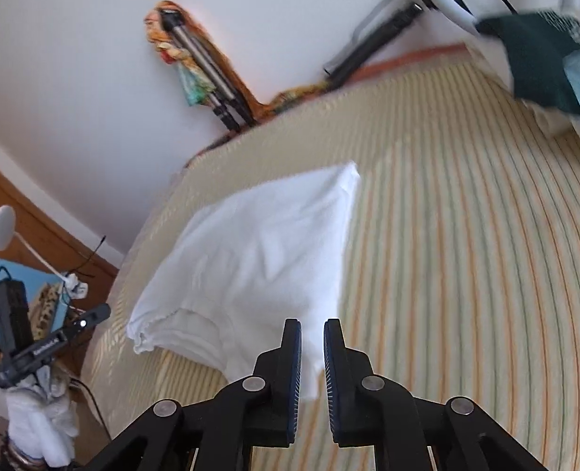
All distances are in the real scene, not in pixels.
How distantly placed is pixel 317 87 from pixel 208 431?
52.7 centimetres

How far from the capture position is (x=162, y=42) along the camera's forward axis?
0.40 meters

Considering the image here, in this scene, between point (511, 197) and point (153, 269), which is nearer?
point (511, 197)

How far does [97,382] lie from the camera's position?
0.33 meters

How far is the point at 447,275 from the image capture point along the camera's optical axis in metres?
0.14

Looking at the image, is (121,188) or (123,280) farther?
(121,188)

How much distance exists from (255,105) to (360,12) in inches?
10.26

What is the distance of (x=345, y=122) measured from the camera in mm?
322

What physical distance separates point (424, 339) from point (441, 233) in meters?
0.07

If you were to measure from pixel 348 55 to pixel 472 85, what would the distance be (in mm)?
256

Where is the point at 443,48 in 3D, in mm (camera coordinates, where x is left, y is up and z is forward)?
(-228, 295, 332)

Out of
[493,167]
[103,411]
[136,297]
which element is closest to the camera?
[493,167]

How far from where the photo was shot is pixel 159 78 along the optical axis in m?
0.54

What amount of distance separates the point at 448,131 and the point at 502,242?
0.406 ft

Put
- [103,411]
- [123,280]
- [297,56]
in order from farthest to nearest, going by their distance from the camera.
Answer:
[123,280] > [297,56] > [103,411]

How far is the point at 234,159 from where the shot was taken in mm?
463

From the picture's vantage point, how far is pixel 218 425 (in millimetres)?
60

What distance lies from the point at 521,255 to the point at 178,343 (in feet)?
0.83

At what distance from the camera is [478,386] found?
0.323ft

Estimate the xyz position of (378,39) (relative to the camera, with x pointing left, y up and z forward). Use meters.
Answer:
(-0.122, 0.287, 0.335)

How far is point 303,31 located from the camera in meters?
0.40

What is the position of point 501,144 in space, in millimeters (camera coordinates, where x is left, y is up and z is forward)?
(-157, 73, 167)

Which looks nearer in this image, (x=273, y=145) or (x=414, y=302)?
(x=414, y=302)
